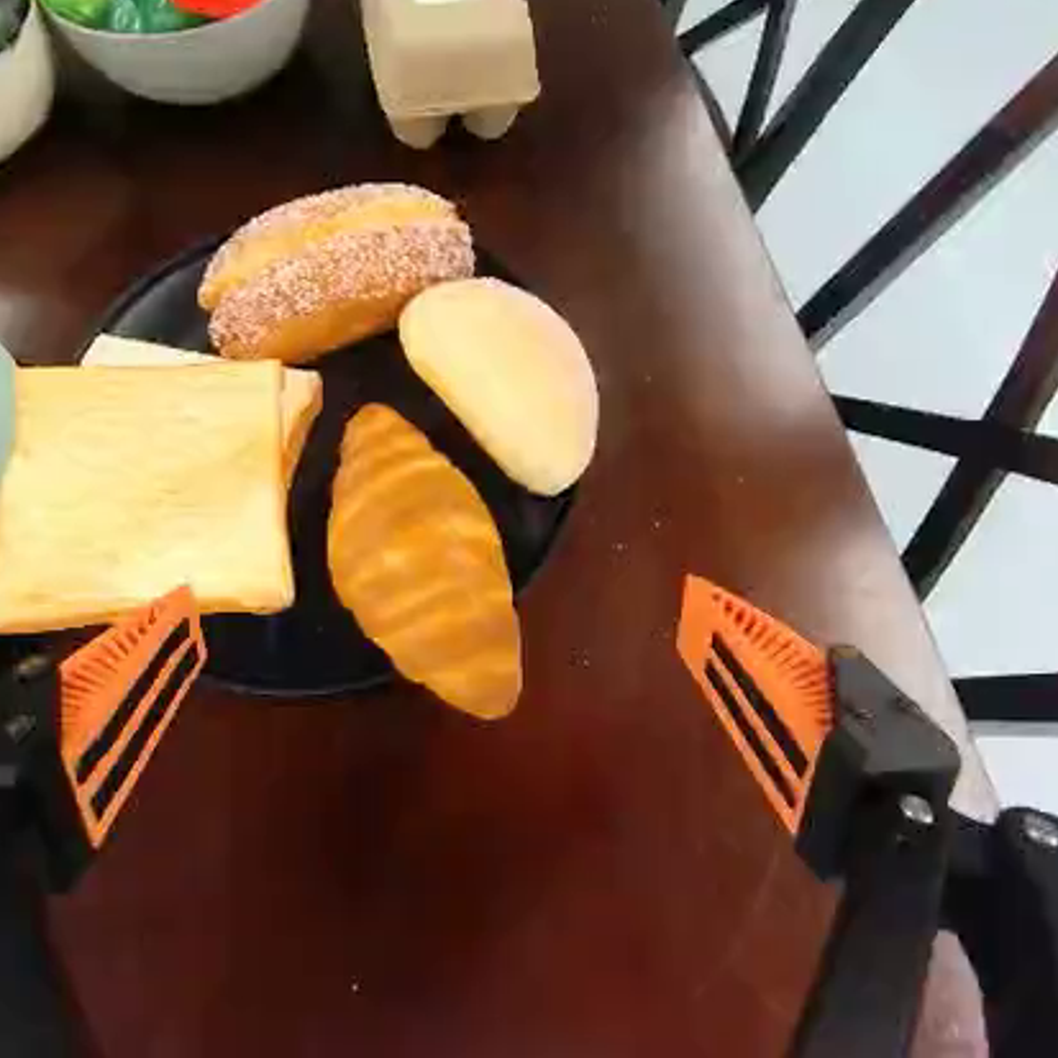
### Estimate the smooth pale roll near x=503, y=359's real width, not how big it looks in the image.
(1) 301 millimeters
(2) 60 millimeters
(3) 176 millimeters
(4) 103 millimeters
2

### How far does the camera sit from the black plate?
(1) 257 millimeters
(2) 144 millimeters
1

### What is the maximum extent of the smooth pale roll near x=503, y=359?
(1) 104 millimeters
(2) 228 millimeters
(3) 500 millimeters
1

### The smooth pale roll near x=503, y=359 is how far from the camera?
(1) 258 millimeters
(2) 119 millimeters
1

